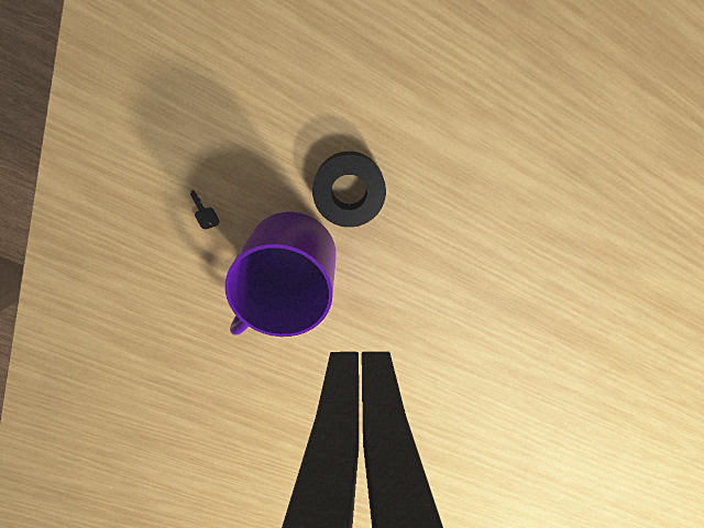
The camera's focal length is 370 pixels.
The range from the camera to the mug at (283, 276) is 38 cm.
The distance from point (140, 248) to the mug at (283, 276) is 15 cm.
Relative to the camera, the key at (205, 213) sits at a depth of 35 cm.
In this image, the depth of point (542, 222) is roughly 36 cm.
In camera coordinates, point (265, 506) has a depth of 56 cm.
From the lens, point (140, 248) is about 37 cm away.
